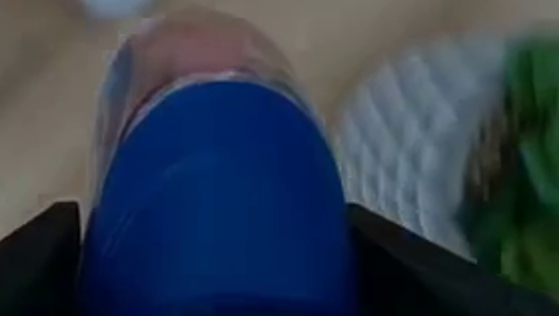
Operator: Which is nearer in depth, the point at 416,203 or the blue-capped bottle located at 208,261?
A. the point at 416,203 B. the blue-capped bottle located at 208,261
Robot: B.
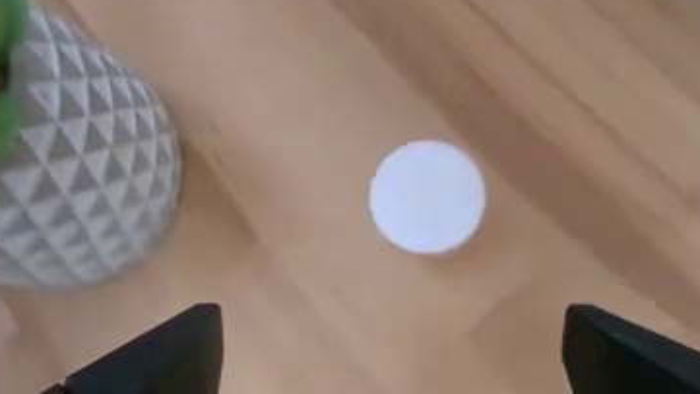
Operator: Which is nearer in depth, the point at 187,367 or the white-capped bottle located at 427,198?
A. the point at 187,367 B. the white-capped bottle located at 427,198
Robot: A.
